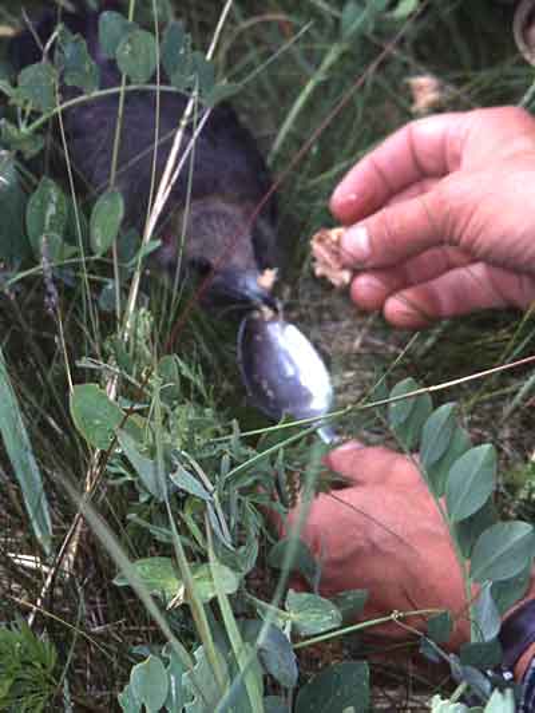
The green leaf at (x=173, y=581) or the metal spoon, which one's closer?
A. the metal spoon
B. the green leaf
B.
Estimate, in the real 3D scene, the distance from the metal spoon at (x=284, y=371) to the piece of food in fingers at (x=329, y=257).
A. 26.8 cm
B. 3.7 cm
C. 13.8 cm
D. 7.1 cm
D.
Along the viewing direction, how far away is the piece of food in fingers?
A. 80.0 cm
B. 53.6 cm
A.
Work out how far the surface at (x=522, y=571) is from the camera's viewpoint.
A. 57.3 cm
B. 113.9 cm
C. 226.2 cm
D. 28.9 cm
A.
